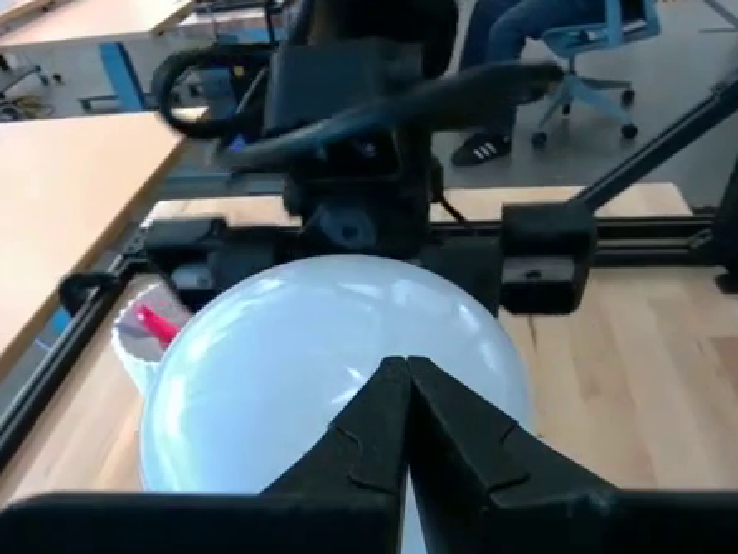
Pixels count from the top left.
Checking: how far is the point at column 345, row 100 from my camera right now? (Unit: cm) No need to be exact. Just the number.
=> 17
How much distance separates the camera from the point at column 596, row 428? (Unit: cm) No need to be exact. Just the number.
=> 45
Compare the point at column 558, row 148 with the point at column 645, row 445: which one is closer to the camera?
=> point at column 645, row 445
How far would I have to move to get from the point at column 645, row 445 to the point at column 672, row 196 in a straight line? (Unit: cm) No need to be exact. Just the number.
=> 35
